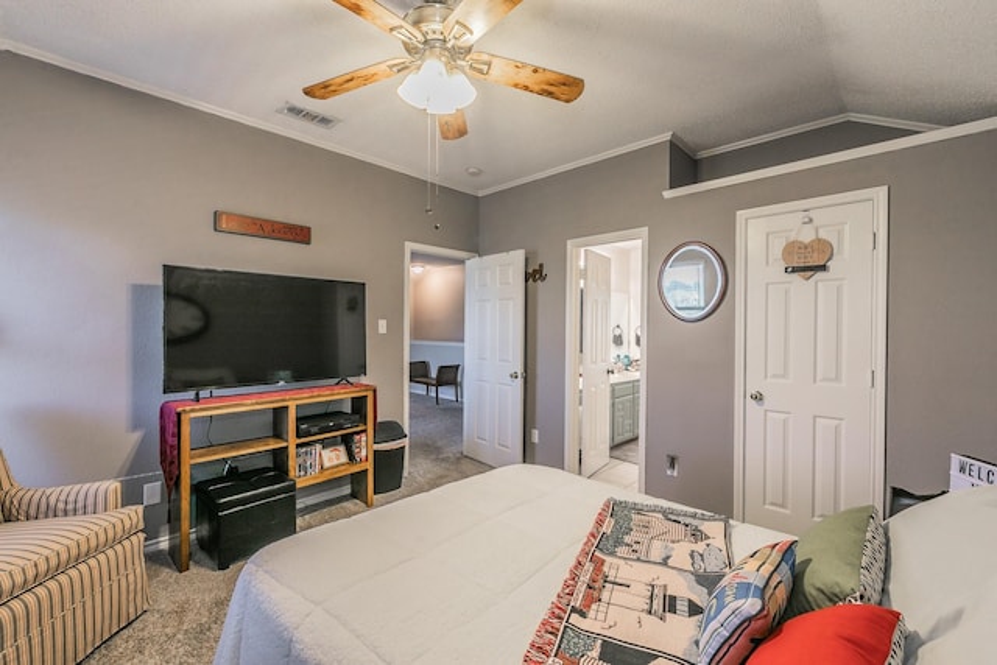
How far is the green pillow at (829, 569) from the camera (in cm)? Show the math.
Edges: (874, 506), (784, 619)
Physical size ≈ 34.8 cm
Size in pixels = √((874 - 784)² + (619 - 506)²) = 144 px
Focal length ≈ 420 px
Depth = focal length × physical size / size in pixels = 420 × 34.8 / 144 = 101.5 cm
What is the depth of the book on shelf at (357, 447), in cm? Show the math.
Edges: (357, 433), (358, 463)
Physical size ≈ 22.5 cm
Size in pixels = √((358 - 357)² + (463 - 433)²) = 30 px
Depth = focal length × physical size / size in pixels = 420 × 22.5 / 30 = 315.0 cm
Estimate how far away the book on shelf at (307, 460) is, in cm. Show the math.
Edges: (309, 443), (309, 475)
Physical size ≈ 22.1 cm
Size in pixels = 475 - 443 = 32 px
Depth = focal length × physical size / size in pixels = 420 × 22.1 / 32 = 290.1 cm
